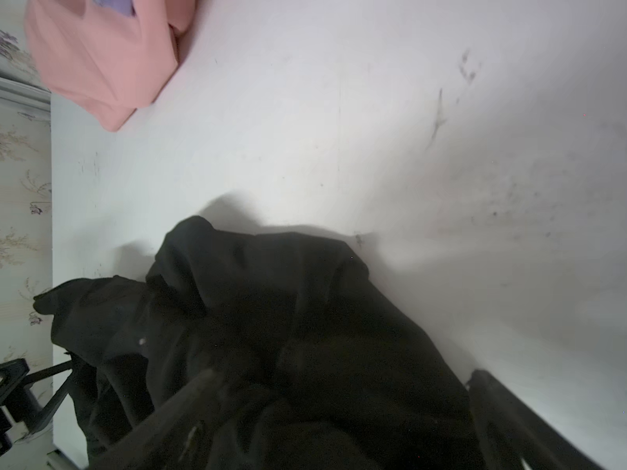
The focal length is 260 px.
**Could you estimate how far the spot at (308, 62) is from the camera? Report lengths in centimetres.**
18.6 cm.

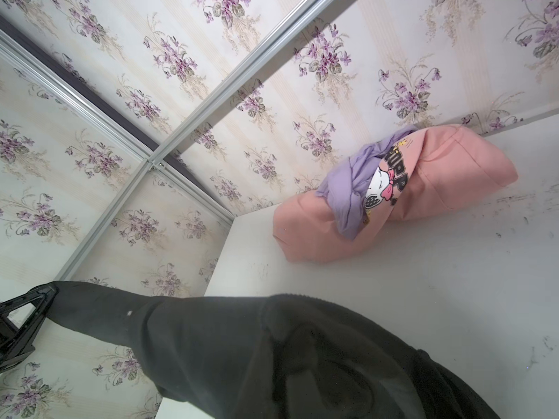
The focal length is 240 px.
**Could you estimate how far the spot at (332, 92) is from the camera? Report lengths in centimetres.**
55.6 cm.

